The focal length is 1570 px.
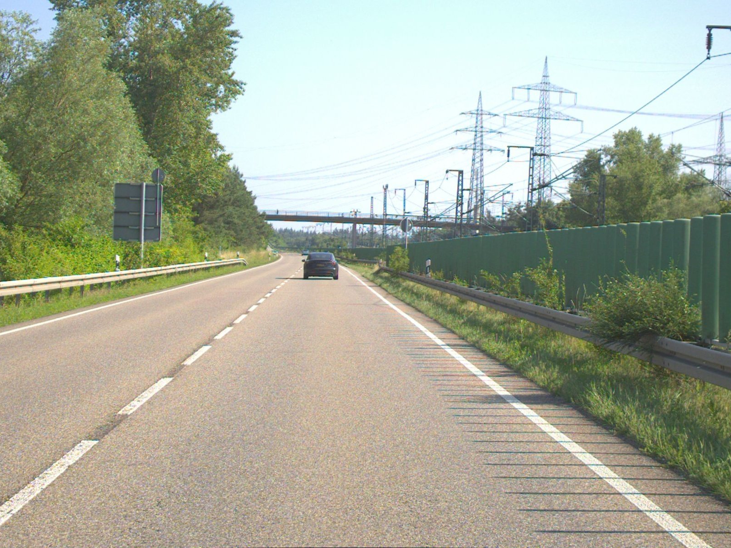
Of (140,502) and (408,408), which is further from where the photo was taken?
(408,408)

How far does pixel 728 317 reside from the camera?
15123 mm

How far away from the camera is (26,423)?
13.5m

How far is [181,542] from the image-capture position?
8.12 meters

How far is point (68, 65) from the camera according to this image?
6385 centimetres

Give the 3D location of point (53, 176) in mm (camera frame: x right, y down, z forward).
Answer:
(-12560, -3923, 62921)

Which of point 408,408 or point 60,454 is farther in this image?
point 408,408

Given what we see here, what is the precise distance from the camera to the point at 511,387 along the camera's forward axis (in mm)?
17652

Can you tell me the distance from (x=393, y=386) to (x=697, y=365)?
13.0ft

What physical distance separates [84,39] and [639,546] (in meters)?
58.1

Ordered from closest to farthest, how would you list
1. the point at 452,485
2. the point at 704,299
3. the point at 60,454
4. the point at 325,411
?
the point at 452,485 < the point at 60,454 < the point at 325,411 < the point at 704,299

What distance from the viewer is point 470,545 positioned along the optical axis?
812 cm

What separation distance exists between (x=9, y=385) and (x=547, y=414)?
19.2 feet

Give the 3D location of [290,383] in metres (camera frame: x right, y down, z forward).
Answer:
(-0.85, 1.23, 17.66)

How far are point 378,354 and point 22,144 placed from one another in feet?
135

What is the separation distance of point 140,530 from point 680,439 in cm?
493

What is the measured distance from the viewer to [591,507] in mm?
9493

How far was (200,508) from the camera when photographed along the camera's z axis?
9177mm

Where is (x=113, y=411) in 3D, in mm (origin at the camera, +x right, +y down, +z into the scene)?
(-2316, 1253, 14377)

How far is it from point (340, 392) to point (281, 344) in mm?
7964

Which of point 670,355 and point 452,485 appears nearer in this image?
point 452,485

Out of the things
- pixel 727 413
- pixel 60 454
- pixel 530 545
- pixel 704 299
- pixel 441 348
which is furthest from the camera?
pixel 441 348

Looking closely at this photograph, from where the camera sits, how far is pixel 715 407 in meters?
13.6
